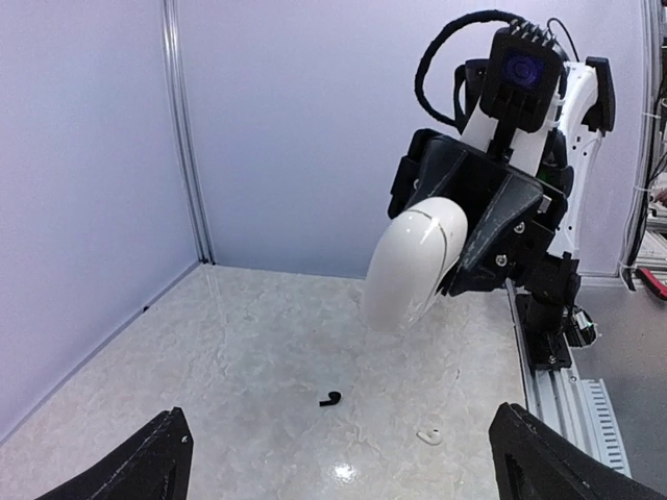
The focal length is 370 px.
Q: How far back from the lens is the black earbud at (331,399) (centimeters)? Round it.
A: Roughly 46 cm from the viewpoint.
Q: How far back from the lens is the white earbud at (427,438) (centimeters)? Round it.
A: Roughly 39 cm from the viewpoint.
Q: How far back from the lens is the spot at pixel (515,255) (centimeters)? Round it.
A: Roughly 20 cm from the viewpoint.
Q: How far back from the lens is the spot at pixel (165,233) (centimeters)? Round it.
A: Roughly 80 cm from the viewpoint.
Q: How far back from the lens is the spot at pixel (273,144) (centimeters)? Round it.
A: Roughly 77 cm from the viewpoint.
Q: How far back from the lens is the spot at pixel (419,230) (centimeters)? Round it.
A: Roughly 13 cm from the viewpoint.
